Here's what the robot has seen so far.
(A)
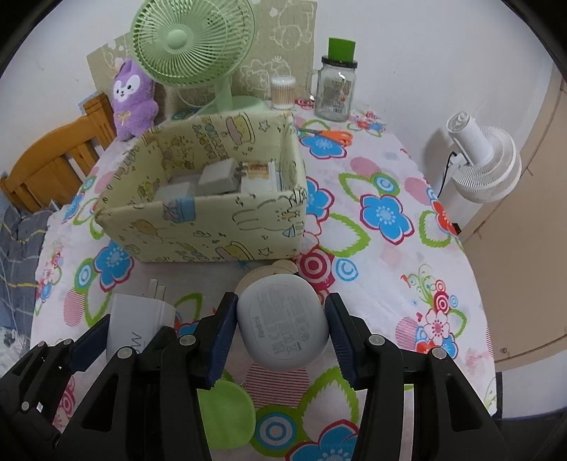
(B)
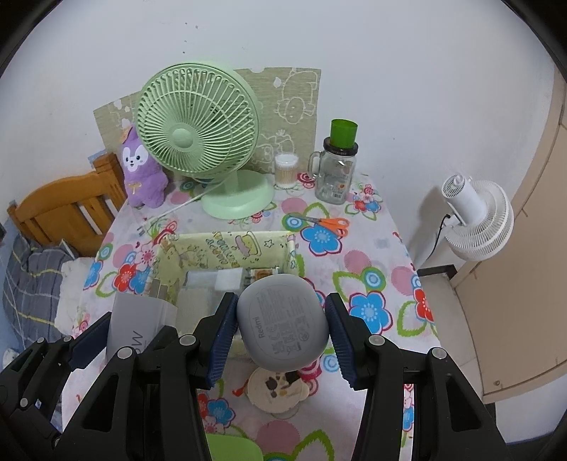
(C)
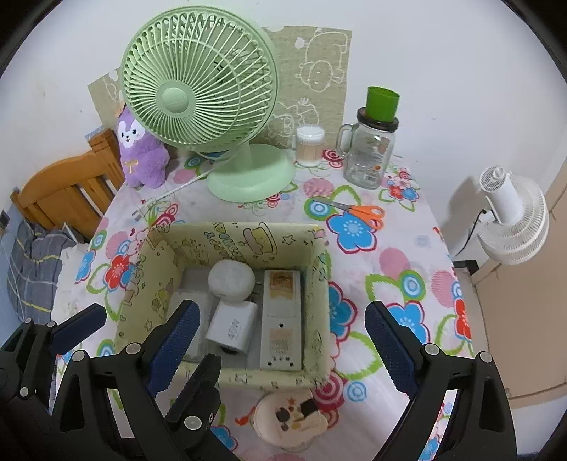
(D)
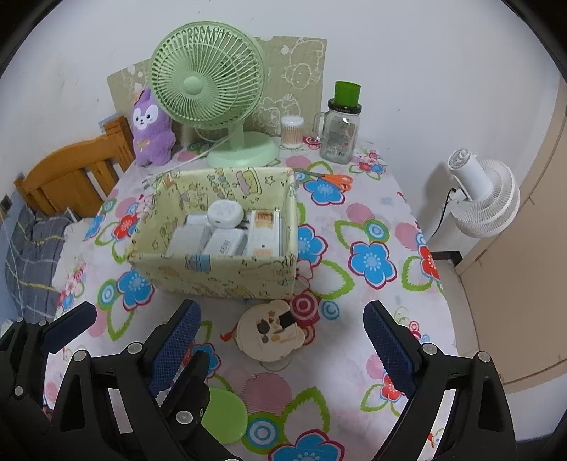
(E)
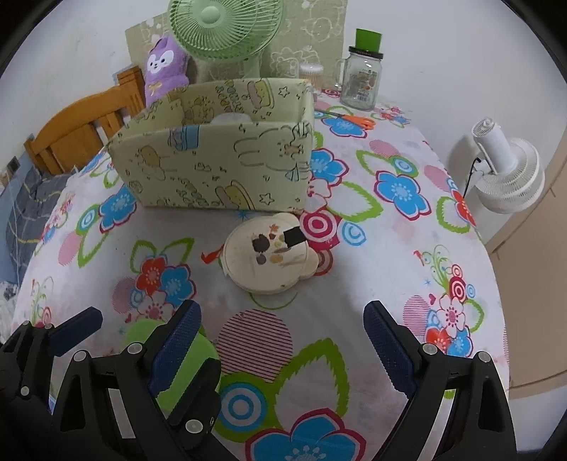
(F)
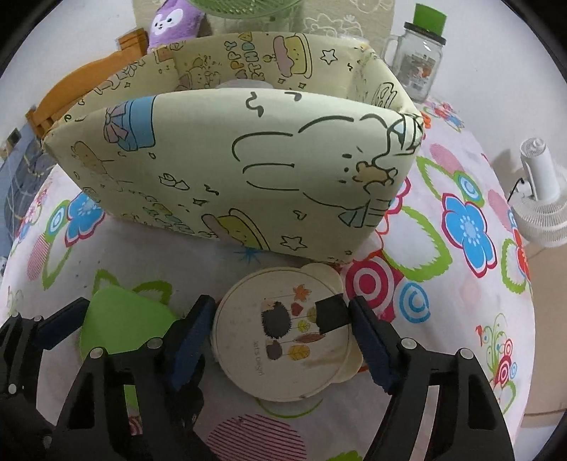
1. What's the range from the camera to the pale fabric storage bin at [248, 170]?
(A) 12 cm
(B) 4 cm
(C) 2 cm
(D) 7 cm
D
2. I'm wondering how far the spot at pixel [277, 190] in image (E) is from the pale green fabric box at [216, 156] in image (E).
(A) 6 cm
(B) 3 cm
A
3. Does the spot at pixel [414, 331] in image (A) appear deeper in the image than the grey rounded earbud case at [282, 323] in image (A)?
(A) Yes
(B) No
A
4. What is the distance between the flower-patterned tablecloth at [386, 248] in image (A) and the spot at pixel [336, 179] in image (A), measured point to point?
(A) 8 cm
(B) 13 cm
B
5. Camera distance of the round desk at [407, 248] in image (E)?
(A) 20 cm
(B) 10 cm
A
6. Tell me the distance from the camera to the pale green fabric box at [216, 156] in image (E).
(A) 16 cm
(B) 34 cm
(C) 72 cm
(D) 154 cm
A
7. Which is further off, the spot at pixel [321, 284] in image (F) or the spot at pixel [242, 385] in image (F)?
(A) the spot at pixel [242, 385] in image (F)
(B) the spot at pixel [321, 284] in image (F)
B
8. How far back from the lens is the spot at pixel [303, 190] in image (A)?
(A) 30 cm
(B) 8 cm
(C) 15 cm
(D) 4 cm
C
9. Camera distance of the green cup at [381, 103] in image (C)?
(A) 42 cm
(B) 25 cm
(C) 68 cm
B
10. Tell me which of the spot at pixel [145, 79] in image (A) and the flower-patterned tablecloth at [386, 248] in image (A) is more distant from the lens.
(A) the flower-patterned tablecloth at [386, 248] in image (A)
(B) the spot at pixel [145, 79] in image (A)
B
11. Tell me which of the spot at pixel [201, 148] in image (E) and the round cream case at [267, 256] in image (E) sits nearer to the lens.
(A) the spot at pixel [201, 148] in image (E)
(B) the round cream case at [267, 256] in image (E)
A
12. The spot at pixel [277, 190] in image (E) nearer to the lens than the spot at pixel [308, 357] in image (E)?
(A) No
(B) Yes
A
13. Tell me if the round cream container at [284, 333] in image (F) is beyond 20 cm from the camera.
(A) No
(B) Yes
A
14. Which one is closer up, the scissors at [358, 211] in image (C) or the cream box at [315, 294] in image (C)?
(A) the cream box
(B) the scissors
A
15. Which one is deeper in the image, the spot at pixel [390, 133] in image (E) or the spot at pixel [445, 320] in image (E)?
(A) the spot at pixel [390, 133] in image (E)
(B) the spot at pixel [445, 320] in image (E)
A
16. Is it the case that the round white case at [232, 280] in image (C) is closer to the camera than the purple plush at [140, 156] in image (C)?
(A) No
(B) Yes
B
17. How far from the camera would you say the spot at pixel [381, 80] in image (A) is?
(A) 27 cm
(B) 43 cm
B
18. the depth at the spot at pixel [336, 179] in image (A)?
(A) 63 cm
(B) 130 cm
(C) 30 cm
C
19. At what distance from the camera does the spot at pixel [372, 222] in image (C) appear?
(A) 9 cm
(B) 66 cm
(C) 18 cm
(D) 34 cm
D
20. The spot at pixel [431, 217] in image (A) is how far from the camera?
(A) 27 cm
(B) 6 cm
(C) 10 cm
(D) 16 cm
A
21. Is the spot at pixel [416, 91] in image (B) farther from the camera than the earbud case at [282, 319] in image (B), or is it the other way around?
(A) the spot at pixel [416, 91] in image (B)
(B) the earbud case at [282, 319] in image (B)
A
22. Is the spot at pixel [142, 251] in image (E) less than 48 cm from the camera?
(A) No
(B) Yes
B
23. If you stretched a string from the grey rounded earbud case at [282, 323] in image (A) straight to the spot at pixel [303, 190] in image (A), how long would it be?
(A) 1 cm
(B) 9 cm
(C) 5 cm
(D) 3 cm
B
